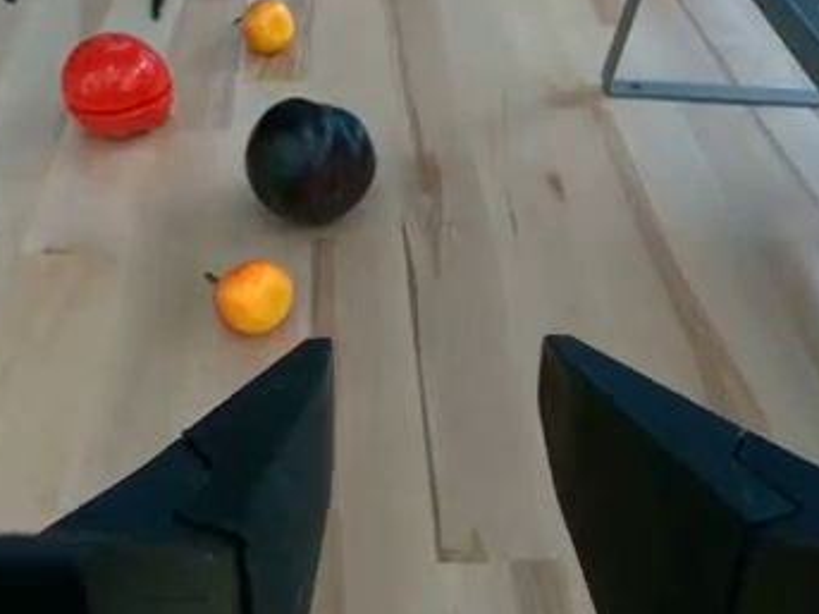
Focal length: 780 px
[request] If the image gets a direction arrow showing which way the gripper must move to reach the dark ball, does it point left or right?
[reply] Left.
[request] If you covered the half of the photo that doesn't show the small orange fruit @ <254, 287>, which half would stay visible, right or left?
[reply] Left.
